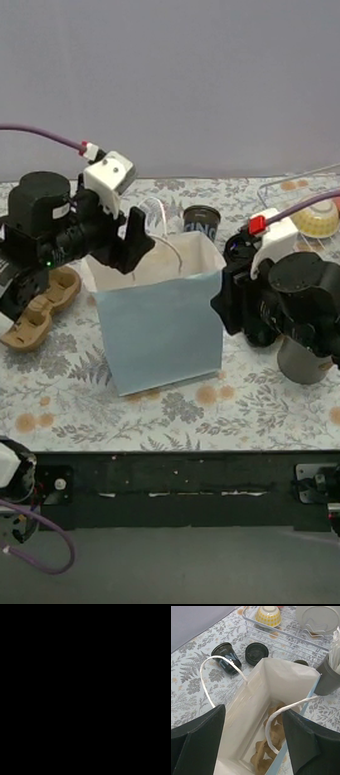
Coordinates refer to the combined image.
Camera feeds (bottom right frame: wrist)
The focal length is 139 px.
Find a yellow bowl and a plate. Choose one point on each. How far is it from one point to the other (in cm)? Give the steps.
Yellow bowl: pixel (268, 616), depth ≈ 56.1 cm
Plate: pixel (322, 616), depth ≈ 49.9 cm
Offset across the image ≈ 19.4 cm
Depth offset = 56.1 − 49.9 = 6.2 cm
Straight-line distance = √(offset across the image² + depth offset²) = √(19.4² + 6.2²) = 20.4 cm
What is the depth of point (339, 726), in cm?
48.2
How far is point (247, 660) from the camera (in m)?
0.527
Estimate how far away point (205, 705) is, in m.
0.500
